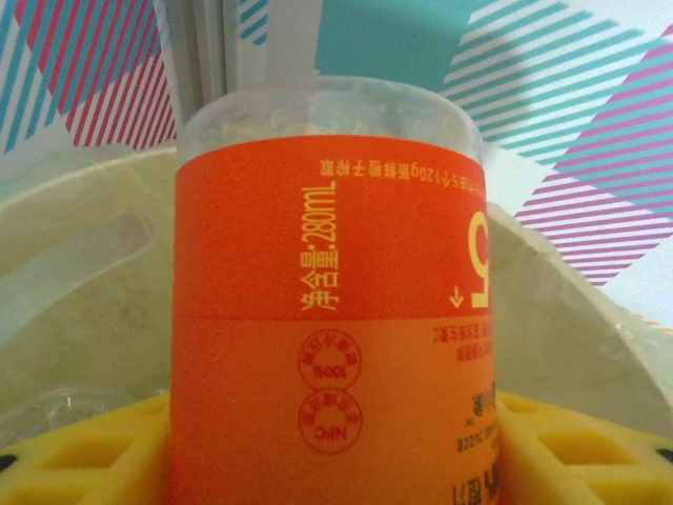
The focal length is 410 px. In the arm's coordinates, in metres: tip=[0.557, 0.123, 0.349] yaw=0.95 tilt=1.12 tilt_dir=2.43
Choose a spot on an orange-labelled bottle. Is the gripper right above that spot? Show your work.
Orange-labelled bottle: pixel (326, 316)
Where the gripper would land: (334, 410)
Offset right in the image ≈ -0.009 m
Offset up in the image ≈ -0.001 m
Image right, in the arm's axes = (cos(yaw), sin(yaw)) = (cos(0.95), sin(0.95)) = (0.582, 0.813)
Image up, in the arm's axes = (-sin(yaw), cos(yaw)) = (-0.813, 0.582)
Move = offset right × image right + offset up × image up = -0.009 × (0.582, 0.813) + (-0.001) × (-0.813, 0.582) = (-0.004, -0.008) m
Target = tip + move = (0.557, 0.123) + (-0.004, -0.008) = (0.553, 0.115) m
Length of the move = √((-0.004)² + (-0.008)²) = 0.009 m
Lined up (within 0.02 m)? 0.009 < 0.02, so yes
